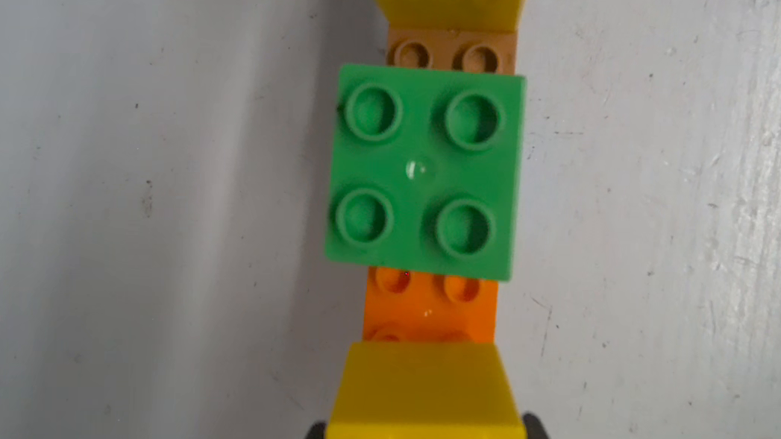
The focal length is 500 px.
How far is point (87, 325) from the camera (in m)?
0.197
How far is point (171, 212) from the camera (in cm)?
19.3
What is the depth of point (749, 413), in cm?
16.0
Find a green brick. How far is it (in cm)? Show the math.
Location: (427, 127)
Edge pixels: (332, 163), (517, 179)
Size in the image = √((517 − 332)² + (179 − 163)²) = 186 px
Real size ≈ 3.3 cm
Depth = focal length × real size ÷ size in the image = 500 × 3.3 ÷ 186 = 8.9 cm
